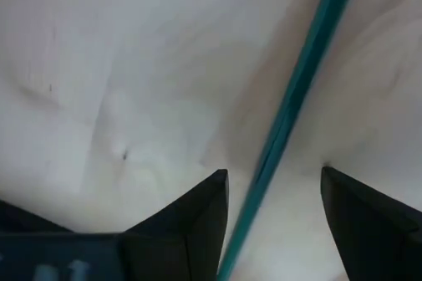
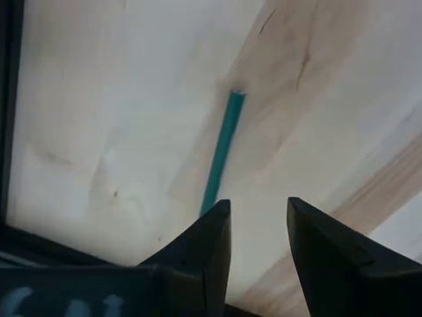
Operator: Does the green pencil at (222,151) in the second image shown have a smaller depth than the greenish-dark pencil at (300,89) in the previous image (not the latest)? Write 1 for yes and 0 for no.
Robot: 0
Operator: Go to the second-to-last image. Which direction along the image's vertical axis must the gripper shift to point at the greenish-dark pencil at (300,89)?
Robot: up
